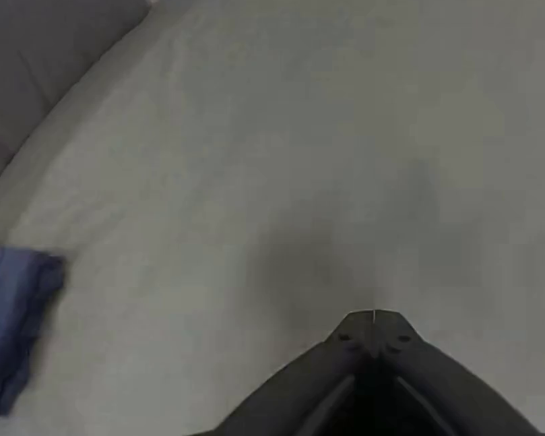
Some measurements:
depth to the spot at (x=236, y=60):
54.9 centimetres
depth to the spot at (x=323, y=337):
26.6 centimetres
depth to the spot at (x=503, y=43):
37.2 centimetres
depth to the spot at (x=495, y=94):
33.1 centimetres
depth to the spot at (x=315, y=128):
39.3 centimetres
